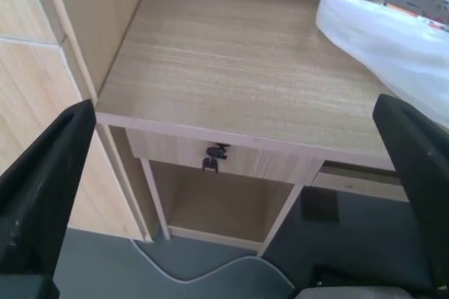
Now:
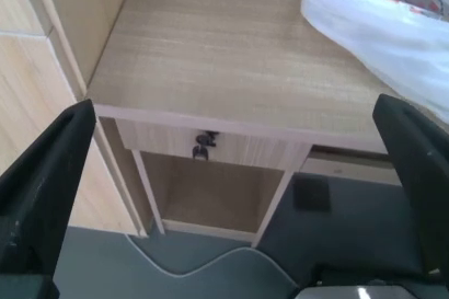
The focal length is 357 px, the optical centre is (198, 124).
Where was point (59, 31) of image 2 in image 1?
[72, 40]
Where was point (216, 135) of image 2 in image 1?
[227, 147]
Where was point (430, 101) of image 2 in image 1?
out of view
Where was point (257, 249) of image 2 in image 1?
[263, 258]
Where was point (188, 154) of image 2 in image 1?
[198, 165]
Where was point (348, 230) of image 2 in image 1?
[356, 242]
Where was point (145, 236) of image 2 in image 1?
[150, 241]
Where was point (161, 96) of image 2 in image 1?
[172, 107]
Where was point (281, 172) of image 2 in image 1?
[291, 185]
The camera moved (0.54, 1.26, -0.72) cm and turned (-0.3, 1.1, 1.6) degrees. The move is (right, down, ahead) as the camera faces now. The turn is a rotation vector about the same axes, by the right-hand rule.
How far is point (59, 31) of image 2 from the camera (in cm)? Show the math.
Match in image 1: (72, 40)
Lens distortion: small
Corrected for the turn = (72, 40) rotated by (0.3, -1.1, -1.6) degrees = (62, 41)
Shift in y = 41 - 31 = 10 px
Pixels from centre = 41 - 124 = -83 px
Depth = (focal length × move down - pixels from centre × move ahead) / shift = (357 × 1.26 - (-83) × (-0.72)) / 10 = (449.82 - 59.76) / 10 = 390.06 / 10 = 39.0 cm
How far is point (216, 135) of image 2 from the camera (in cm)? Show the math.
Match in image 1: (227, 147)
Lens distortion: small
Corrected for the turn = (227, 147) rotated by (0.3, -1.1, -1.6) degrees = (221, 144)
Shift in y = 144 - 135 = 9 px, too small to triangulate
Depth ≈ 49.0 cm
